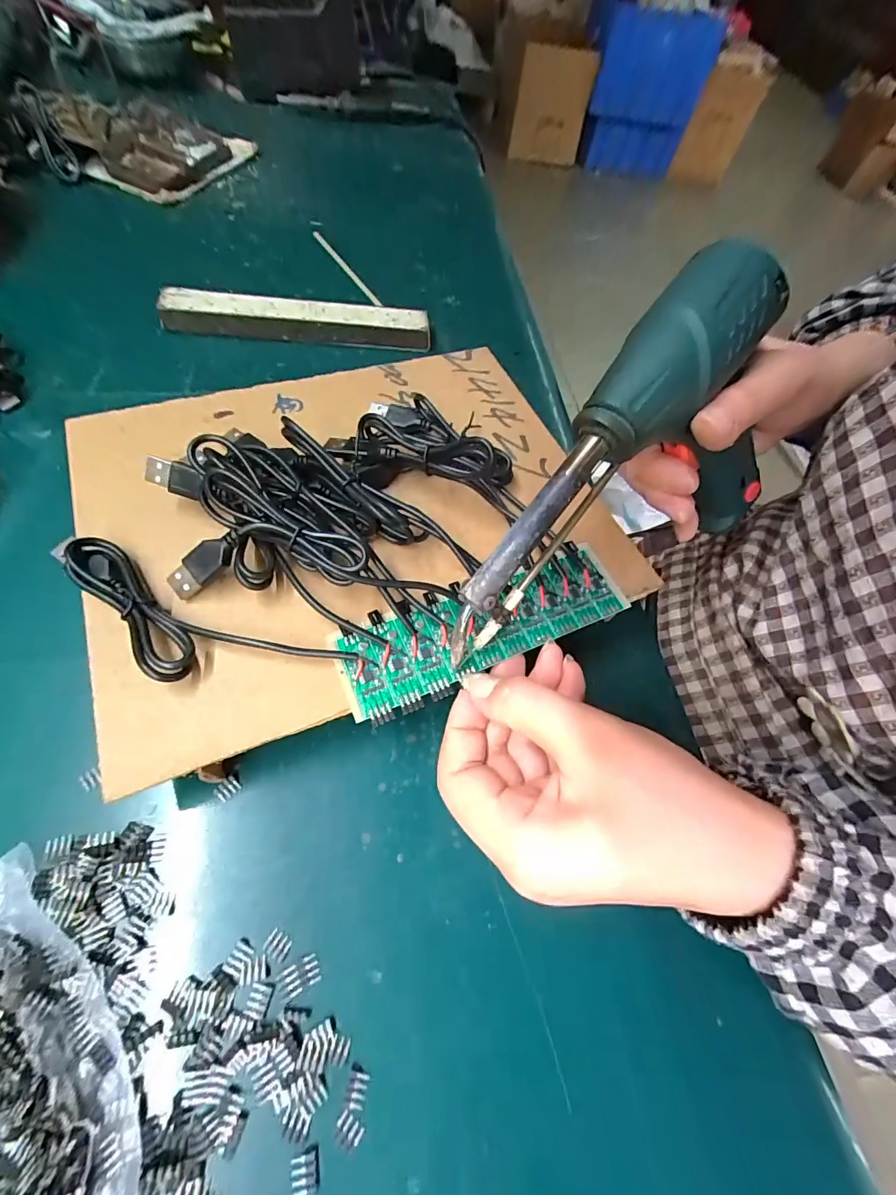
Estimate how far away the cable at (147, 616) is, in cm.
18.1
